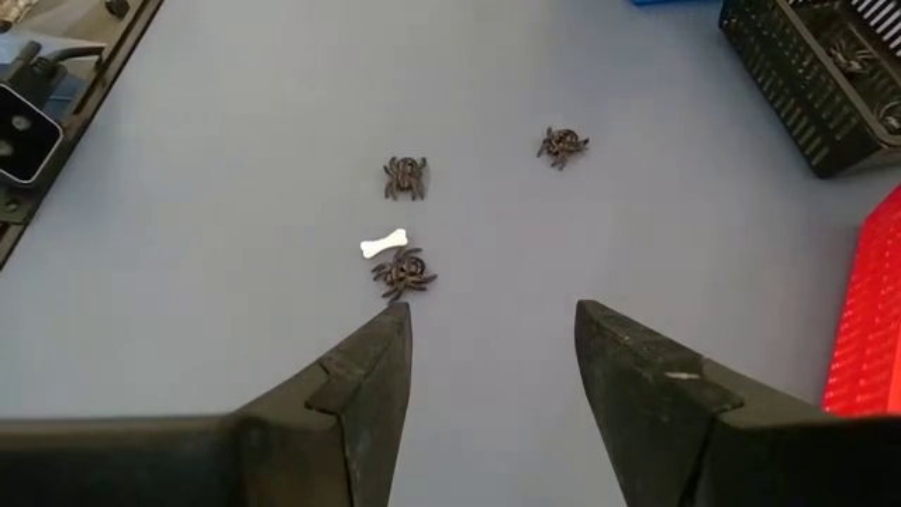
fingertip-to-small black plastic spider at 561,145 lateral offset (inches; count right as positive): 2.2
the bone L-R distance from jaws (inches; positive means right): -1.6
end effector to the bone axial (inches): 5.4
